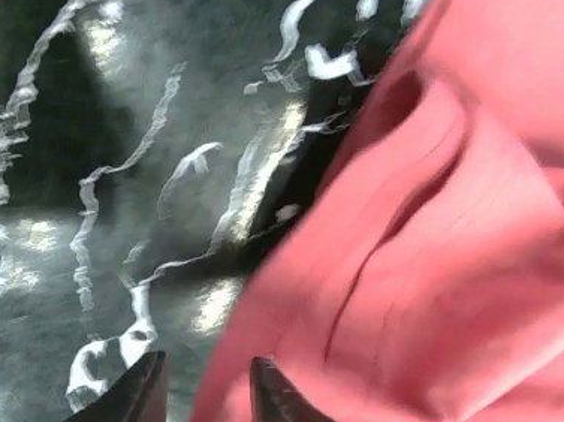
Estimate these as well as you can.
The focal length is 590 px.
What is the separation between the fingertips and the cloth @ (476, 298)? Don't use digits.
eleven centimetres
